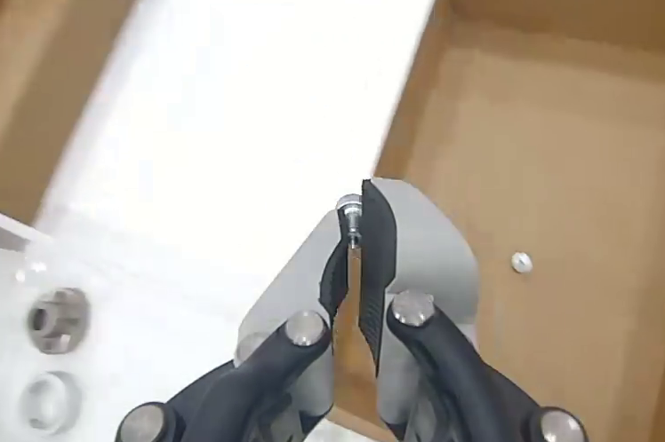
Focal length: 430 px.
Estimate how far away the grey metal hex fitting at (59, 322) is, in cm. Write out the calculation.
Actual size ~ 5.1 cm
Edges: (48, 293), (71, 351)
Apparent size = sqrt((71 - 48)**2 + (351 - 293)**2) = 62 px
Distance from the camera = focal length * actual size / apparent size = 430 * 5.1 / 62 = 35.4 cm
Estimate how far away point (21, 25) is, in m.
0.483
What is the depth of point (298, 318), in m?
0.085
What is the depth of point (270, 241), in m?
0.345
